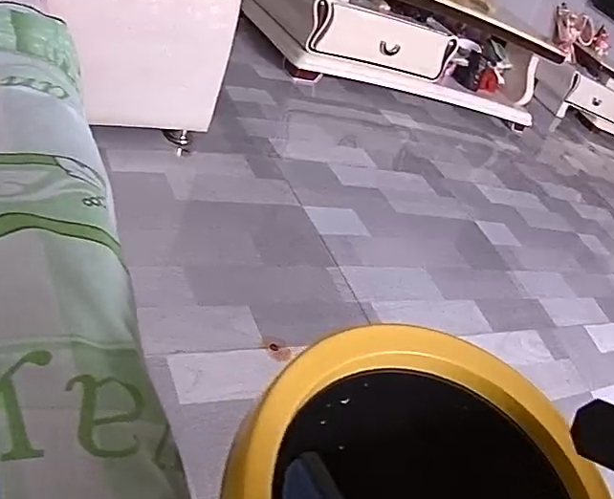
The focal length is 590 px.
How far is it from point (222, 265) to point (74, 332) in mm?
822

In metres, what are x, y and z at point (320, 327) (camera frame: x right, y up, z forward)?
(0.027, -0.142, 1.089)

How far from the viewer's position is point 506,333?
133.7 centimetres

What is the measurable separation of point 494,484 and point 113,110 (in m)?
1.14

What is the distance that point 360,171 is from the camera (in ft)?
5.38

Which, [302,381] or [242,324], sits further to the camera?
[242,324]

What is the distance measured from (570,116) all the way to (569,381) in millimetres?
2741

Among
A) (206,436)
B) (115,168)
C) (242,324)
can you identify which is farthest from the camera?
(115,168)

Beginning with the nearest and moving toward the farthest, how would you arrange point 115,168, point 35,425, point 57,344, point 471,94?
point 35,425 < point 57,344 < point 115,168 < point 471,94

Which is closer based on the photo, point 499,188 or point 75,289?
point 75,289

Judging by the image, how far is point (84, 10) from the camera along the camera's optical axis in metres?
1.06

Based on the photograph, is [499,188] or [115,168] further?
[499,188]

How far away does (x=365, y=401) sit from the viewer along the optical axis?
372 millimetres

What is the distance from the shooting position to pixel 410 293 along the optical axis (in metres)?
1.29

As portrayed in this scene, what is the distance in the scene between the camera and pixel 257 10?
2.21 metres

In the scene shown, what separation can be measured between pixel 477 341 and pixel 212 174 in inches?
27.87

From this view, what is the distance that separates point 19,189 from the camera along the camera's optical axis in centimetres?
35.7

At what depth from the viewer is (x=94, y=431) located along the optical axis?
0.843ft

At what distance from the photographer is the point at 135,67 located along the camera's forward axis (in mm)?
1198

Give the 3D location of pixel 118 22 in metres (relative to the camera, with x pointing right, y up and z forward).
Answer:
(-0.358, 0.477, 1.106)

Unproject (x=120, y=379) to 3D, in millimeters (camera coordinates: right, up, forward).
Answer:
(-97, -68, 294)

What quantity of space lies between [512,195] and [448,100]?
21.49 inches

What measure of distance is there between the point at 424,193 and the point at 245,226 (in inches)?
26.37
